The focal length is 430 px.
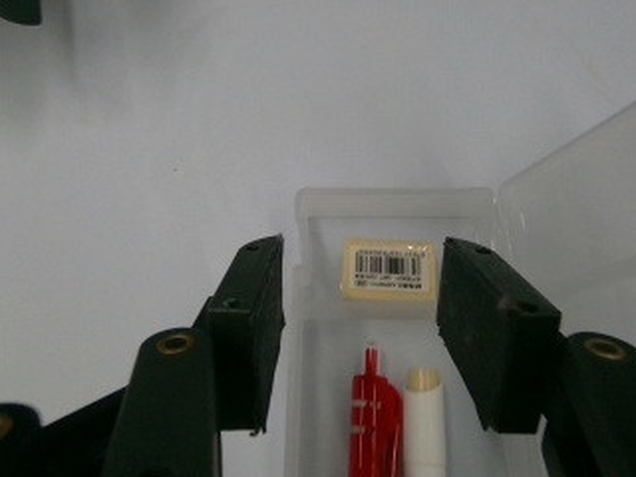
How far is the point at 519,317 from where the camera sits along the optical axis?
0.07 metres

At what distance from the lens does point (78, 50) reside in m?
0.22

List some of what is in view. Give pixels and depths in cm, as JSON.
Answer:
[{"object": "red pen", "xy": [376, 418], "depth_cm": 13.6}, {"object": "barcode label", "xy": [388, 269], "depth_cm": 15.0}, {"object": "white pen", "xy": [422, 418], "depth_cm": 13.2}]

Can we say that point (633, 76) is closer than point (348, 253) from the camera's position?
No

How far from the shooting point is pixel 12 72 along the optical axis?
21.3 centimetres

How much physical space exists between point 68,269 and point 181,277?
1.81 inches

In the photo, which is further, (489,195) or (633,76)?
(633,76)

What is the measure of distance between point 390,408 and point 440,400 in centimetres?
1.6

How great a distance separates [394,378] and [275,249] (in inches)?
3.11

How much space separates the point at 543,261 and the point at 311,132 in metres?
0.11

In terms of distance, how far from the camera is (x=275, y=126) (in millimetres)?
194

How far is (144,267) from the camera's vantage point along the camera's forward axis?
6.66 inches

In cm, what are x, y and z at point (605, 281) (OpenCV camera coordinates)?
(9.6, 1.4, 14.3)

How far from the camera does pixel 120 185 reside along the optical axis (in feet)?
0.60

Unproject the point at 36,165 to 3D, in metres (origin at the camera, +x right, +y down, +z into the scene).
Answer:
(-0.124, -0.032, 0.190)

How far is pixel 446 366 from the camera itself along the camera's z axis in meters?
0.15

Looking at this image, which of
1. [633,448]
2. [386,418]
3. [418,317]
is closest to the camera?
[633,448]

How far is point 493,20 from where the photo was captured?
21.6 centimetres
